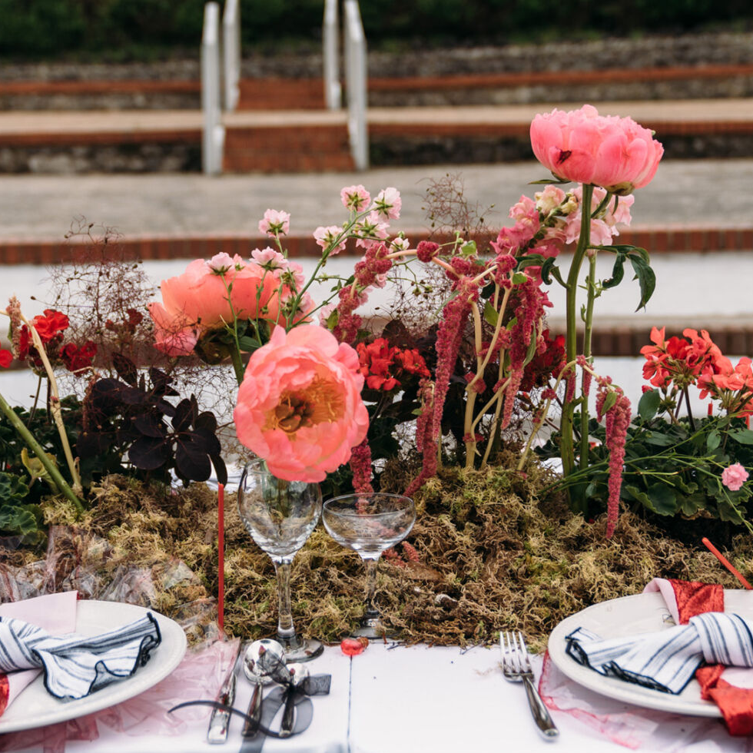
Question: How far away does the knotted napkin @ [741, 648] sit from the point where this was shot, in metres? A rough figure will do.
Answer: It's about 1.15 metres away.

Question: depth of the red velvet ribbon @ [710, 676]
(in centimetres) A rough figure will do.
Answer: It's about 114 centimetres away.

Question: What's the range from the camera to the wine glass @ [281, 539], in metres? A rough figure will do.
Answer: I'd say 1.22 metres.

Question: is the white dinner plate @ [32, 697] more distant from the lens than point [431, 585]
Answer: no

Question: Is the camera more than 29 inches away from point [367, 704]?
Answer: yes

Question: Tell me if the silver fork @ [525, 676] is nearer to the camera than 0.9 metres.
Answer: no

